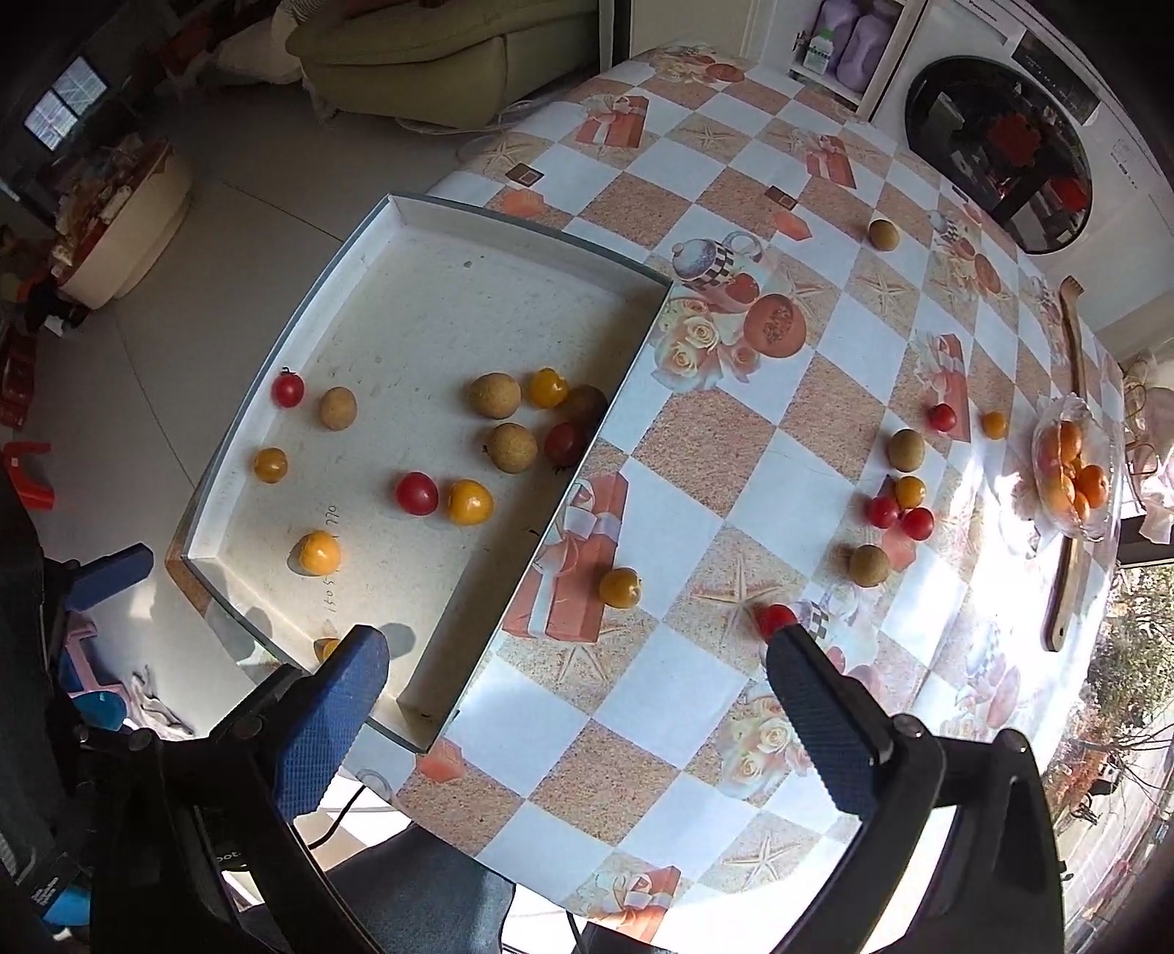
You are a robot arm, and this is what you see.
Check this for me: is the yellow tomato at (470, 505) wider than 1.7 inches?
Nope

Would the brown fruit at (511, 445) be too wide to fit between fingers spread 2 inches apart?
Nope

To reach the shallow white tray at (438, 293) in this image, which way should the brown fruit at (511, 445) go vertically?
Up

To drag the yellow tomato at (470, 505) across to the shallow white tray at (438, 293), does it go up or down in the image?
Up

What is the camera-frame offset (left/right, up/down, forward/back) of the brown fruit at (511, 445) relative to the red tomato at (417, 494)? Answer in inches.
Right 2.0 inches, up 1.0 inches, back 0.1 inches

